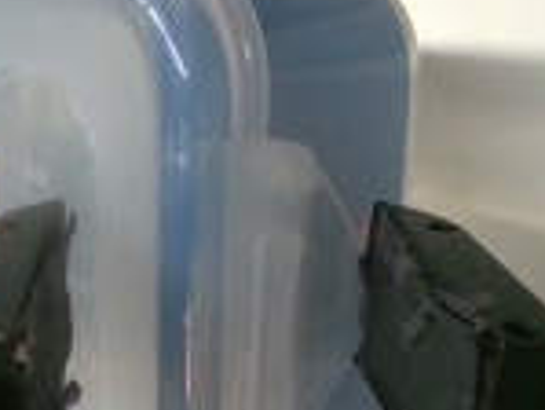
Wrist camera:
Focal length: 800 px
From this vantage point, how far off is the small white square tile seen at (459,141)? I don't see the small white square tile anywhere in the frame.
depth of the spot at (129,232) 87 millimeters
Point to any container, then give the depth in millimeters. (96,162), 90 millimeters
